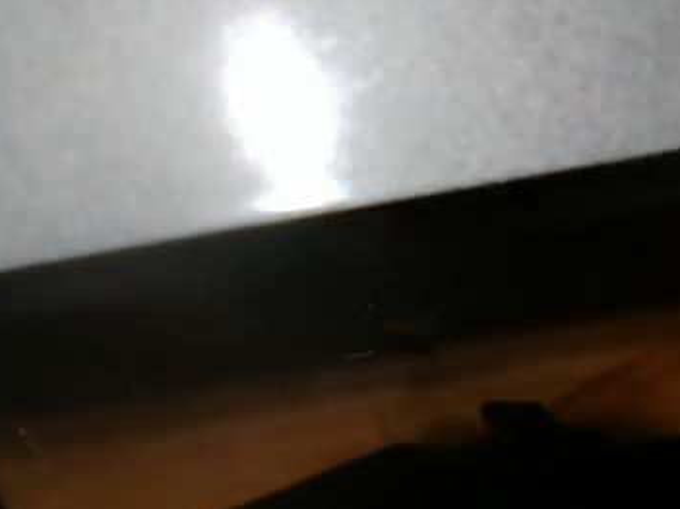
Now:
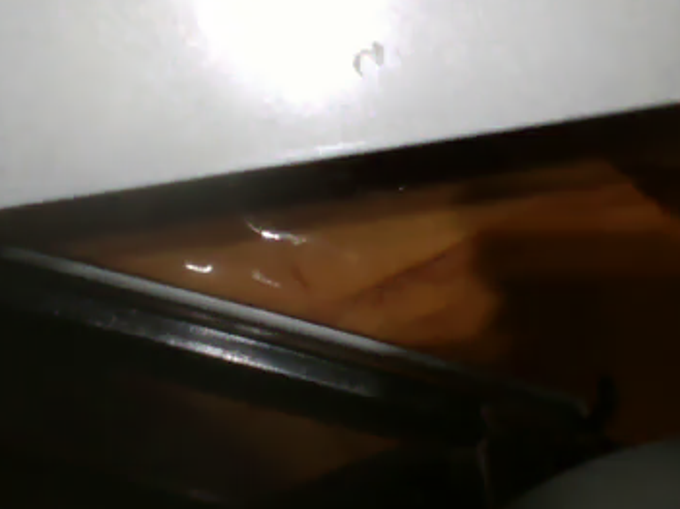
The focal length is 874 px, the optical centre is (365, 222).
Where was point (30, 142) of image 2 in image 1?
[148, 32]
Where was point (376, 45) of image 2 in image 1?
out of view
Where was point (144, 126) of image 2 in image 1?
out of view
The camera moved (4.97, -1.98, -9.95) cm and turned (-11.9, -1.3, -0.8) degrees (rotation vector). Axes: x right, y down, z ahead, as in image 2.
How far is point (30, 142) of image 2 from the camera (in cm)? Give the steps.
Same point in image 1: (148, 32)
Lens distortion: small
Without the rotation = (148, 32) rotated by (11.9, 1.3, 0.8) degrees = (159, -172)
Shift in y = -172 − 142 = -314 px
Pixels from centre = -172 − 222 = -394 px
Depth = (focal length × move down − pixels from centre × move ahead) ÷ shift = (874 × (-1.98) − (-394) × (-9.95)) ÷ (-314) = (-1730.52 − 3920.3) ÷ (-314) = -5650.82 ÷ (-314) = 18.0 cm
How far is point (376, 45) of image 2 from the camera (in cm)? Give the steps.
Same point in image 1: out of view, so can't triangulate
Estimated depth ≈ 17.5 cm
